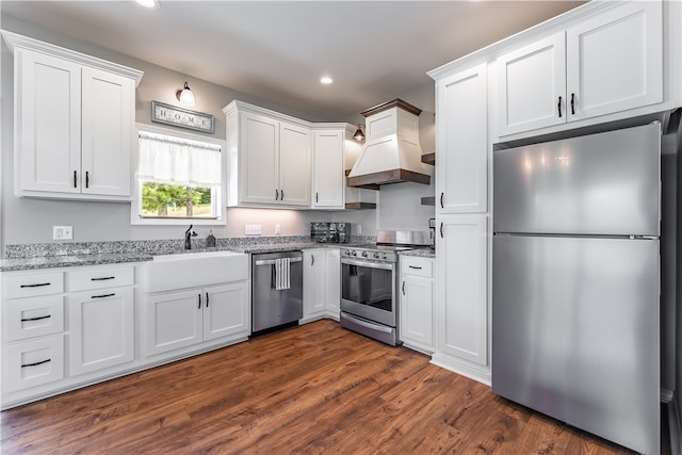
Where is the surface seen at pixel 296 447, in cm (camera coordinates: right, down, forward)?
(-24, 120, 167)

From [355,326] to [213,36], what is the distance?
3136 mm

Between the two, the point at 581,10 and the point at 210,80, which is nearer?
the point at 581,10

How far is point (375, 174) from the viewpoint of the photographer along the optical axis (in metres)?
3.40

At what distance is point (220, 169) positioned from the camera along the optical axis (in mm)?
3547

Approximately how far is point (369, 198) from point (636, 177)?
2.84 metres

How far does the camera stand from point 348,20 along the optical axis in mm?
2465

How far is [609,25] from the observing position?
1750 millimetres

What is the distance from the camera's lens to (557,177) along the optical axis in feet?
5.95

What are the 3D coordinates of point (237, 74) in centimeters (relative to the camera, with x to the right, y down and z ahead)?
(-114, -168, 334)

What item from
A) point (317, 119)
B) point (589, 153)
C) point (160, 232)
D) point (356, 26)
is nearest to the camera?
point (589, 153)

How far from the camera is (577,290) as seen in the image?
1750mm

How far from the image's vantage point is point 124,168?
8.63ft

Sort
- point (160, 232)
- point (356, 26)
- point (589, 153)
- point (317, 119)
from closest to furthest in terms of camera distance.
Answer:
point (589, 153), point (356, 26), point (160, 232), point (317, 119)

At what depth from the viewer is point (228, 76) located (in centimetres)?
338

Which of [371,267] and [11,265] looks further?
[371,267]

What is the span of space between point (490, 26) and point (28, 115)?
3.66 metres

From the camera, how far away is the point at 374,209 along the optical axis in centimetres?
415

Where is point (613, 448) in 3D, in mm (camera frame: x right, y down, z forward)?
(1480, 1199, 1656)

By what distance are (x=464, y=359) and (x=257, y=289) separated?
2.07 meters

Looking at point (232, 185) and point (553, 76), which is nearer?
point (553, 76)

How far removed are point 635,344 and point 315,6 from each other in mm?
2938

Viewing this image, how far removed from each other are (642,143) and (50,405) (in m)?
3.85
